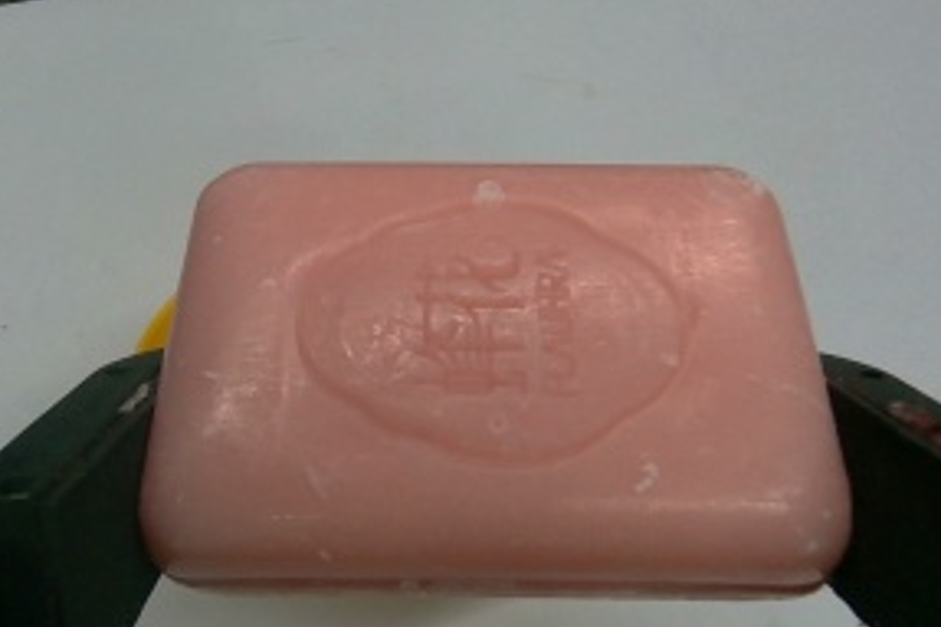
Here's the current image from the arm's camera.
Input: Can u tell how long the soap bar is
Tell me briefly.
Output: Estimated 73 mm.
Input: Quick check: width of the soap bar? Tell me briefly.
Output: About 49 mm across.
Input: Could you estimate how far the soap bar is from the camera? Tell me briefly.
Output: It's roughly 77 mm from the lens.
